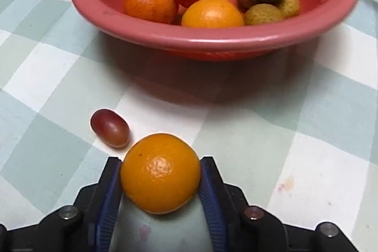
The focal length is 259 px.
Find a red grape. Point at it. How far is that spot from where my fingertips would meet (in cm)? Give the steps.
Where the fingertips would meet: pixel (161, 170), depth ≈ 12.9 cm
Red grape: pixel (109, 127), depth ≈ 14.0 cm
Ahead = object depth - fingertip depth = 14.0 - 12.9 = 1.1 cm
Right of the fingertips ≈ -2.9 cm
Down from the fingertips ≈ -2.1 cm
Distance = √(ahead² + right² + down²) = √(1.1² + (-2.9)² + (-2.1)²) = 3.7 cm
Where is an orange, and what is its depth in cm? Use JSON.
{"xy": [161, 172], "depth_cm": 10.3}
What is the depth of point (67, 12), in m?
0.23
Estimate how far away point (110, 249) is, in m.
0.12
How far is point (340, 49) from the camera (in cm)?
15.1
